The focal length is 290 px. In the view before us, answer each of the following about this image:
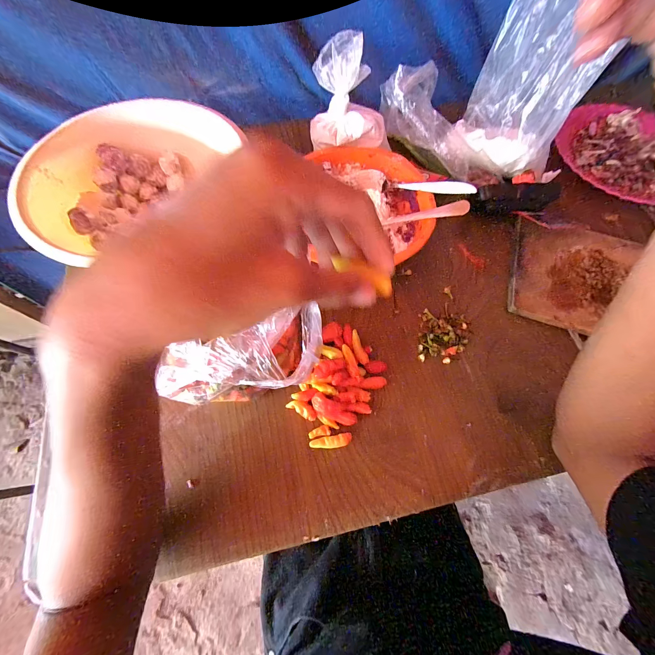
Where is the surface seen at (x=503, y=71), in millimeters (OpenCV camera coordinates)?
(233, -339, 388)

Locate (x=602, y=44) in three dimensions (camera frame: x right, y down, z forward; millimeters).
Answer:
(106, -109, 112)

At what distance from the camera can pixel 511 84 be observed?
384 mm

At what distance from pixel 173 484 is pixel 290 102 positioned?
2.315 ft

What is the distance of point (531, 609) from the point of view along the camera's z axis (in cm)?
85.3

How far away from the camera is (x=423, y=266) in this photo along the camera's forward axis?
0.396 metres

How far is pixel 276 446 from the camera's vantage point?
0.310 m

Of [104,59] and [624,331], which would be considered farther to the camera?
[104,59]

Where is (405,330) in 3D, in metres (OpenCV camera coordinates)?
(0.097, 0.004, 0.361)

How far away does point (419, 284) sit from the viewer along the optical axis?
388 mm

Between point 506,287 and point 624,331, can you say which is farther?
point 506,287

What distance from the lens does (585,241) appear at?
40.3 centimetres

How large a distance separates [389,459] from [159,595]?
999 mm

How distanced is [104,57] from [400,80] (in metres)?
0.498

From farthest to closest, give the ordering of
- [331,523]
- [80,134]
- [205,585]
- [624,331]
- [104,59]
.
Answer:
[205,585] > [104,59] > [80,134] > [331,523] > [624,331]

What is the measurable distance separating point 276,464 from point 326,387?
0.309 ft

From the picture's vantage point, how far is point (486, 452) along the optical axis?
31.5 cm

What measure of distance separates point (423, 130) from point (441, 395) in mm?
352

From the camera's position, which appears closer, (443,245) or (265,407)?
(265,407)

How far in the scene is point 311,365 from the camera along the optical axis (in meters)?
0.213

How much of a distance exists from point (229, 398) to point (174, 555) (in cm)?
14.8

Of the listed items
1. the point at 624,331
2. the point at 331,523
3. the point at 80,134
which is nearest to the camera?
the point at 624,331

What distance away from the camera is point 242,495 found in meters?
0.292
